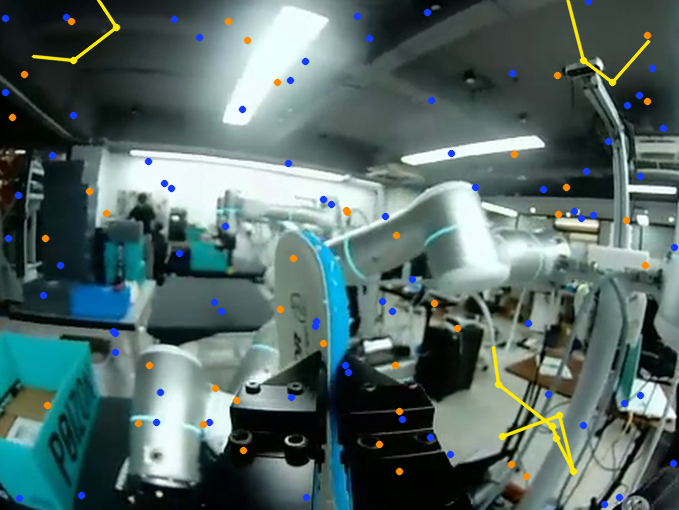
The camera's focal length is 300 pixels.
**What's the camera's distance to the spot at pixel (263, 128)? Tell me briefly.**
Its depth is about 5.06 metres.

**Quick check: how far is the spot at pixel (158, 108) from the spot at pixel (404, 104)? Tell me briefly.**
Looks like 4.02 metres.

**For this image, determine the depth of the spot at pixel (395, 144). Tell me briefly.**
I'd estimate 5.65 metres.

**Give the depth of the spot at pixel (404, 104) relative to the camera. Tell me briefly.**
The spot at pixel (404, 104) sits about 3.83 metres away.

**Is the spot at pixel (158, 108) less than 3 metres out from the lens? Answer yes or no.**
No

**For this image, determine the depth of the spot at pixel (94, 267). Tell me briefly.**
Estimated at 1.38 metres.

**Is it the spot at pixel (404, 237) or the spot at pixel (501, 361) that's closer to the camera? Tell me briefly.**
The spot at pixel (404, 237) is in front.

